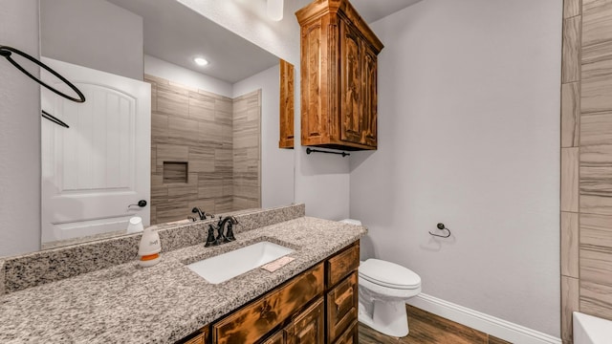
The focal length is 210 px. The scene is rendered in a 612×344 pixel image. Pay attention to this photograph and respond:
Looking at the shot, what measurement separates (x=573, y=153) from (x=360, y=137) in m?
1.31

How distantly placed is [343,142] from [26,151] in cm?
153

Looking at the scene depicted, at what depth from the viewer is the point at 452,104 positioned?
1.77m

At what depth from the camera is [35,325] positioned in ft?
1.68

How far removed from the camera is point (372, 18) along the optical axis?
7.05ft

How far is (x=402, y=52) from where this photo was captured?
6.61 feet

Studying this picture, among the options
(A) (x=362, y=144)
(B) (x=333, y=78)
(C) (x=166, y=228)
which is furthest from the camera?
(A) (x=362, y=144)

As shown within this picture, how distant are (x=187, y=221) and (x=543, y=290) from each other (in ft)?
7.54

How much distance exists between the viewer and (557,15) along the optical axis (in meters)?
1.39

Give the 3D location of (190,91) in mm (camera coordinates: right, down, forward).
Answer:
(-603, -423, 1125)

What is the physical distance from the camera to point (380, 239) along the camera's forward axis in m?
2.17

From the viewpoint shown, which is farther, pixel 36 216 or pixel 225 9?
pixel 225 9

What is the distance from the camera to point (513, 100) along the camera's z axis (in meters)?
1.54

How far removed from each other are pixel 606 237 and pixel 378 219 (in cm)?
138

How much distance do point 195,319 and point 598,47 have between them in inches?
94.7

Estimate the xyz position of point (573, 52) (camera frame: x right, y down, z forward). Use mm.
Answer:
(1662, -746, 1336)

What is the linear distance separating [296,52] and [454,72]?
4.26ft

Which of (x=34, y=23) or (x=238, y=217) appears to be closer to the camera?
(x=34, y=23)

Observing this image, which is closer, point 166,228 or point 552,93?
point 166,228

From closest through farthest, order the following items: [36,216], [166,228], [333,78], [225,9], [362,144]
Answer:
[36,216] → [166,228] → [225,9] → [333,78] → [362,144]

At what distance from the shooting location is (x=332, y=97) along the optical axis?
1526 mm

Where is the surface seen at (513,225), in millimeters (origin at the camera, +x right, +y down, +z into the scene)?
(1490, 389, 1546)

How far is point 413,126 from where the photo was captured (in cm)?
196
